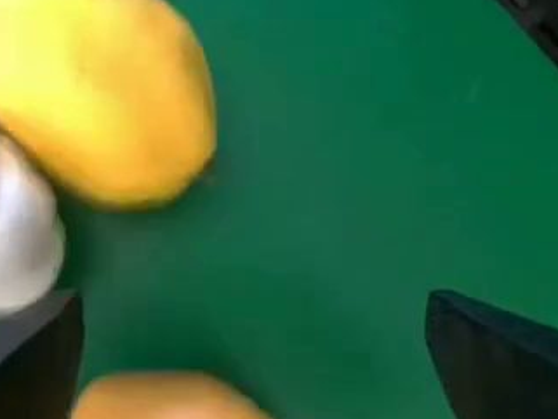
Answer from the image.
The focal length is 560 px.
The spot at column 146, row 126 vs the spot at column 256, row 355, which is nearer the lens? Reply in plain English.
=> Of the spot at column 146, row 126 and the spot at column 256, row 355, nearest the camera position is the spot at column 146, row 126.
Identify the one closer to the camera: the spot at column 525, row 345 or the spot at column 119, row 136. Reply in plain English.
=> When the spot at column 525, row 345 and the spot at column 119, row 136 are compared by distance to the camera, the closer is the spot at column 525, row 345.
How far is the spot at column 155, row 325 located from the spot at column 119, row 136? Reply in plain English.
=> The segment joining the spot at column 155, row 325 and the spot at column 119, row 136 has a length of 6.0 cm.
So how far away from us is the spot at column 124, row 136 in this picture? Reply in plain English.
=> From the lens, the spot at column 124, row 136 is about 11.3 cm away.
